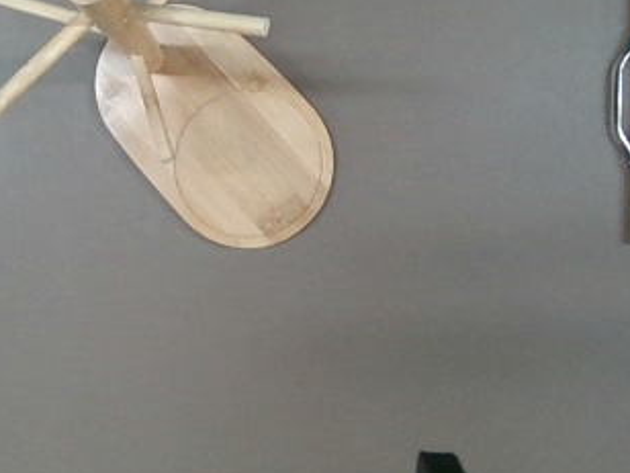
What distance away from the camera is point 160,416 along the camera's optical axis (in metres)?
0.662

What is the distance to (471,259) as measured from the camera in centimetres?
67.7

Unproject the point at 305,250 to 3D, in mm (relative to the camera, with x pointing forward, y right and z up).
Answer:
(661, -9, -11)

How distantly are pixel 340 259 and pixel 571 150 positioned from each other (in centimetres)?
21.1

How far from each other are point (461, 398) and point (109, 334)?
0.299 meters

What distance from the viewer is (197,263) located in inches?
25.69

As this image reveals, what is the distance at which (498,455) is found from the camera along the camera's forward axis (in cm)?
69.5

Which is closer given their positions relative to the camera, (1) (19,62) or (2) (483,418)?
(1) (19,62)

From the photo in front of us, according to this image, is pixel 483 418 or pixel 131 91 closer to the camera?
pixel 131 91

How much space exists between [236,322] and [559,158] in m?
0.300

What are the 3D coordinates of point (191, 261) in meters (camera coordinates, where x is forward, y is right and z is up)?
(0.652, -0.103, -0.020)

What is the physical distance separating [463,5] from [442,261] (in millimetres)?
211

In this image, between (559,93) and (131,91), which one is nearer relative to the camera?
(131,91)

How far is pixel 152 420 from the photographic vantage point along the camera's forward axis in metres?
0.661

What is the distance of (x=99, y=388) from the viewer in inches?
25.75

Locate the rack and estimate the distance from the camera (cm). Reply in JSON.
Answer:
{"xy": [226, 138], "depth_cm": 63.5}

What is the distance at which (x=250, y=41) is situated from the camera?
0.640m

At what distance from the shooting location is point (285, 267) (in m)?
0.660
